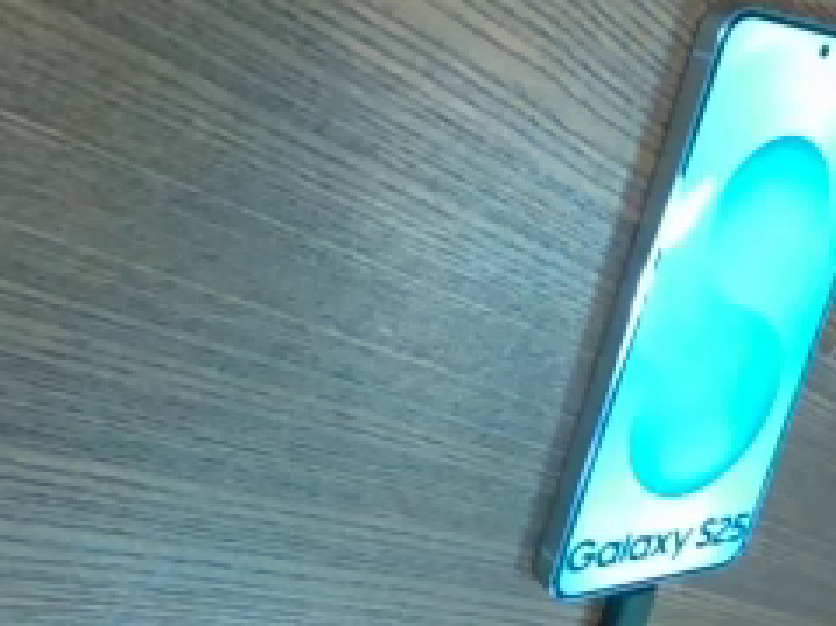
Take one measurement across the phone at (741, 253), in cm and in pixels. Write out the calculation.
True size ≈ 14.3 cm
Endpoints: (641, 581), (811, 26)
Size in pixels = √((811 − 641)² + (581 − 26)²) = 580 px
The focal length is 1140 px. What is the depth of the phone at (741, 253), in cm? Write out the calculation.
Distance = focal length × true size ÷ size in pixels = 1140 × 14.3 ÷ 580 = 28.1 cm
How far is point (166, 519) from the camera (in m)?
0.20
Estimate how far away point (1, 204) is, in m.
0.17
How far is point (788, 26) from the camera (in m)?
0.25
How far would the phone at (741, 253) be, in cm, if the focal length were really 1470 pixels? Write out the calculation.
Distance = focal length × true size ÷ size in pixels = 1470 × 14.3 ÷ 580 = 36.2 cm
